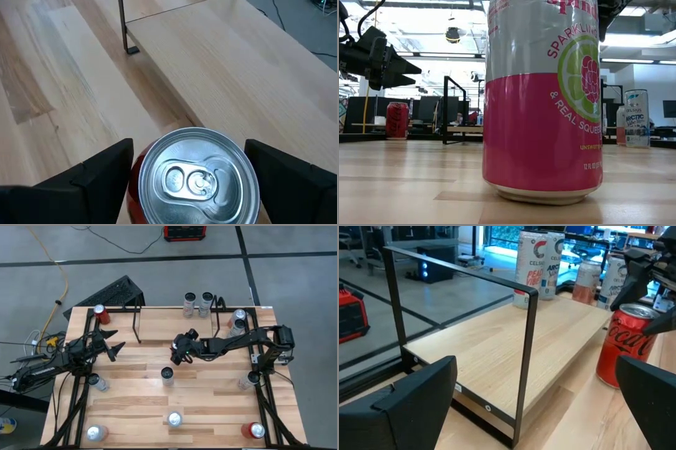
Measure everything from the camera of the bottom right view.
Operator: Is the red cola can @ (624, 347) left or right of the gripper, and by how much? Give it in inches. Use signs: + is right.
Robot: 5.8
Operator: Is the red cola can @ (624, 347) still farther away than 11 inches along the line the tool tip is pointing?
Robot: nope
